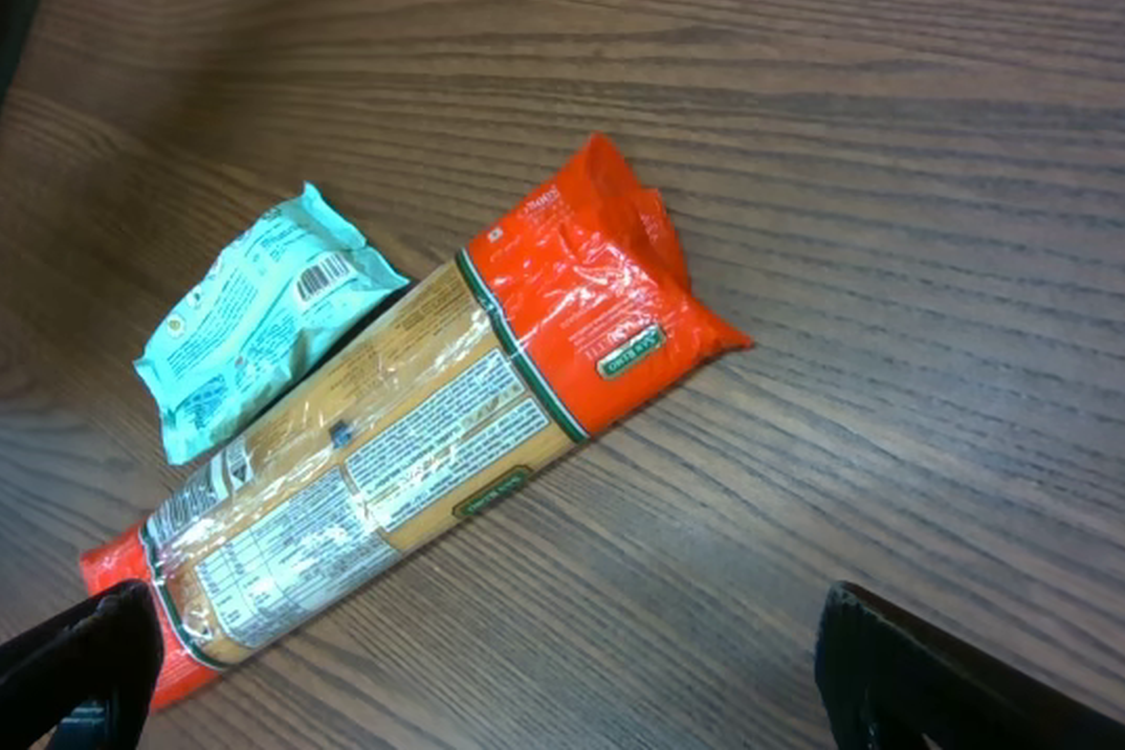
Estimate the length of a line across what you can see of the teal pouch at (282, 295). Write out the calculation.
Actual size ≈ 12.4 cm
Opposite edges: (160, 406), (357, 228)
Size in the image = √((357 − 160)² + (406 − 228)²) = 266 px
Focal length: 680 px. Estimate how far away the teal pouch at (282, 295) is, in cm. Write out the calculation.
Depth = focal length × actual size ÷ size in the image = 680 × 12.4 ÷ 266 = 31.7 cm
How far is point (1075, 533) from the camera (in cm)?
18.6
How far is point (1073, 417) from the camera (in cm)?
19.1
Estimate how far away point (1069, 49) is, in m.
0.21
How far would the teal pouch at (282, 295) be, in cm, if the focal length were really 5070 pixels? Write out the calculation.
Depth = focal length × actual size ÷ size in the image = 5070 × 12.4 ÷ 266 = 236.3 cm
